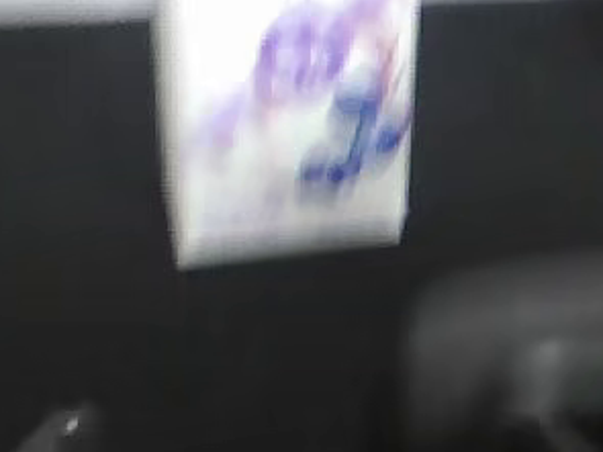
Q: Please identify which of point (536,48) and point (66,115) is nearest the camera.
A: The nearer one is point (66,115).
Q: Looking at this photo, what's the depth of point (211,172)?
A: 22 cm from the camera.
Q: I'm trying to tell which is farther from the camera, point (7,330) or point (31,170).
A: Looks like point (31,170).
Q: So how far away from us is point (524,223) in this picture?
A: Maybe 24 cm.
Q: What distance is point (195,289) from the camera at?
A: About 22 cm from the camera.
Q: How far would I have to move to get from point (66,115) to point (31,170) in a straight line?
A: Looks like 3 cm.
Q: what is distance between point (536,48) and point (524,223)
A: ~11 cm
